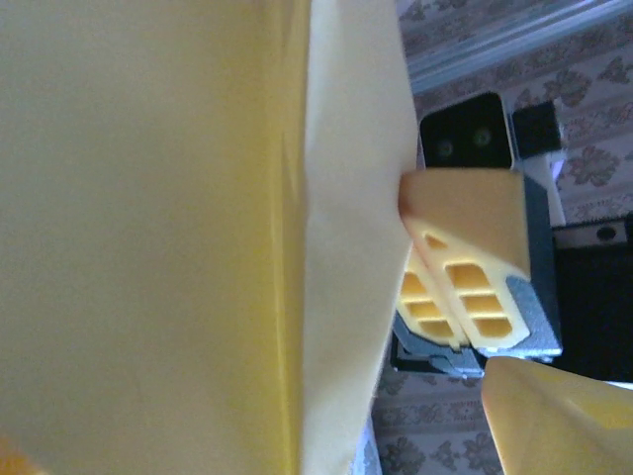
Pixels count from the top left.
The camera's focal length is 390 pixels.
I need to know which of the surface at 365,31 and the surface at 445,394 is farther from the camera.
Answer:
The surface at 445,394
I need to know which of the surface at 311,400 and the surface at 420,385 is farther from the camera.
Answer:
The surface at 420,385
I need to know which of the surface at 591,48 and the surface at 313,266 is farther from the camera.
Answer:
The surface at 591,48
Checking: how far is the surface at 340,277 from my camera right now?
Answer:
About 88 mm
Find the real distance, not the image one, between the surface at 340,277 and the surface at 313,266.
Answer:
About 9 mm
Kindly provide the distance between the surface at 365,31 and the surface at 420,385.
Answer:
About 683 mm
